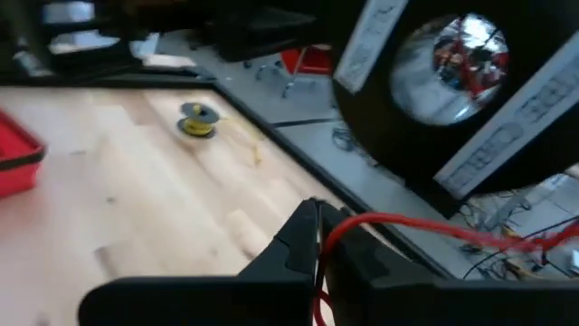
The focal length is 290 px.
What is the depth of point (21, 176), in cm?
28.6
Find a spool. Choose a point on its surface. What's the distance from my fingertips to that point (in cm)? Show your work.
Where the fingertips would meet: at (319, 214), depth ≈ 10.9 cm
Spool: at (195, 125), depth ≈ 50.2 cm
Ahead = object depth − fingertip depth = 50.2 − 10.9 = 39.3 cm
Right of the fingertips ≈ -17.4 cm
Down from the fingertips ≈ -8.5 cm
Distance = √(ahead² + right² + down²) = √(39.3² + (-17.4)² + (-8.5)²) = 43.8 cm
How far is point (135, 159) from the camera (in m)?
0.403
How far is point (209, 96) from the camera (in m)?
0.657
